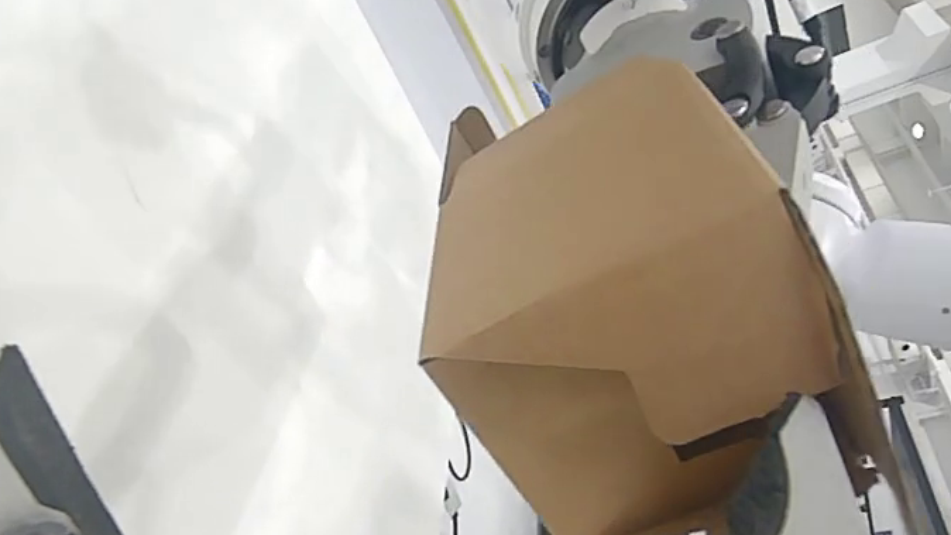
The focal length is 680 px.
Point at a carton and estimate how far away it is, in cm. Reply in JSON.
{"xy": [611, 319], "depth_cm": 12.7}
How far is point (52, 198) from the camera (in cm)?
25.1
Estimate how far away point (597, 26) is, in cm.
24.3
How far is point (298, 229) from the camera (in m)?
0.397
